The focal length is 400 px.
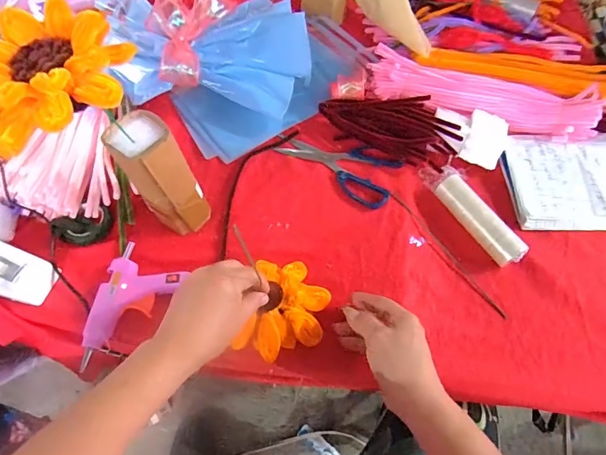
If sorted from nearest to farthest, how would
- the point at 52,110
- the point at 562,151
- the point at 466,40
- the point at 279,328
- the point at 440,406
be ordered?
the point at 52,110
the point at 440,406
the point at 279,328
the point at 562,151
the point at 466,40

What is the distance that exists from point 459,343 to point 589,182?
0.275 m

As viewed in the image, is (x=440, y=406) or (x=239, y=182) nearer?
(x=440, y=406)

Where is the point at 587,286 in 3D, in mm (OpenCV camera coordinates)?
(332, 69, 464)

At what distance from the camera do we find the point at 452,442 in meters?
0.303

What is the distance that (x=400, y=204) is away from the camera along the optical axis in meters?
0.507

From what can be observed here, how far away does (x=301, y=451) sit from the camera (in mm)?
837

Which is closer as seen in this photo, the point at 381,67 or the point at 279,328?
the point at 279,328

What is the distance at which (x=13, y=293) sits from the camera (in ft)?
1.453

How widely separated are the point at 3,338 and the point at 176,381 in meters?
0.308

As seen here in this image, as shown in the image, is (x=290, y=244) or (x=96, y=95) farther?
(x=290, y=244)

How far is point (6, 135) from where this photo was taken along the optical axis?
47.5cm

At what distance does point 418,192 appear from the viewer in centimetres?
51.9

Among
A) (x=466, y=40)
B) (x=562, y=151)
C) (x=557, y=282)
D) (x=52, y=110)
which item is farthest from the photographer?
(x=466, y=40)

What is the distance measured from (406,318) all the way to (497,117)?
33.3 cm

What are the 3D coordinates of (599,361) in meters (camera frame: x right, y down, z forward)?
(0.318, 0.143, 0.426)

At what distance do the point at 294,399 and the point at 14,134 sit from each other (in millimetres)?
713

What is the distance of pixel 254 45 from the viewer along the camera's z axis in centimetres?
53.6

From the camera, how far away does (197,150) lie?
22.16 inches

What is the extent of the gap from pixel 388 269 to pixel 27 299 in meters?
0.416

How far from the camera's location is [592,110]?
0.510 metres

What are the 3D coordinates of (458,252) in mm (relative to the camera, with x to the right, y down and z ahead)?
(190, 31, 486)

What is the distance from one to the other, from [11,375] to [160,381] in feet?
2.062
